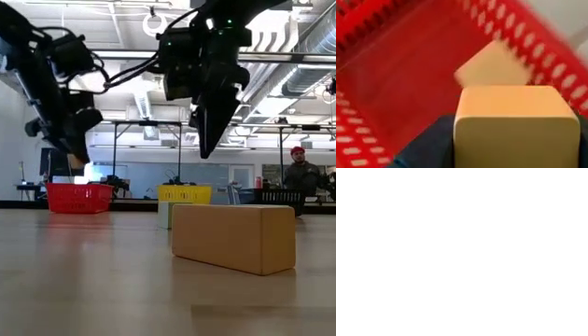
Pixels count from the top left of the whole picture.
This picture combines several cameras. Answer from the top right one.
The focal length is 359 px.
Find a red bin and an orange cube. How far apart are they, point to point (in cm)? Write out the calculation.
Red bin: at (357, 50), depth ≈ 22.7 cm
Orange cube: at (516, 157), depth ≈ 8.3 cm
Offset across the image ≈ 9.1 cm
Depth offset = 22.7 - 8.3 = 14.4 cm
Distance = √(offset across the image² + depth offset²) = √(9.1² + 14.4²) = 17.0 cm
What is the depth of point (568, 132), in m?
0.09
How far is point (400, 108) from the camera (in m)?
0.21
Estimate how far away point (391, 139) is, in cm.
21.0
